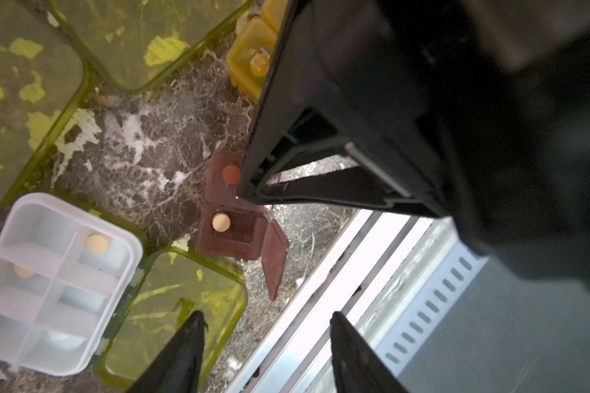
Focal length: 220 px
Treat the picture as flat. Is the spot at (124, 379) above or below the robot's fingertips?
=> Below.
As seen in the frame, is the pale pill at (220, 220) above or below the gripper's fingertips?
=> Above.
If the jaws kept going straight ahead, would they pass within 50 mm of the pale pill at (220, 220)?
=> Yes.
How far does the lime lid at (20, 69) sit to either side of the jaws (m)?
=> left by 0.128
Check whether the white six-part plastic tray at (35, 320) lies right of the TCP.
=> No.
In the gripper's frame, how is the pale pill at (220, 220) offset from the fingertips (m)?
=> left by 0.026, up by 0.020, forward by 0.045
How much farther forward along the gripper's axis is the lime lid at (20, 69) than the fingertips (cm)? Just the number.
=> 6.8
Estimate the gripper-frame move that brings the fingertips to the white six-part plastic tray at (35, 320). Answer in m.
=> left by 0.124, down by 0.021, forward by 0.016
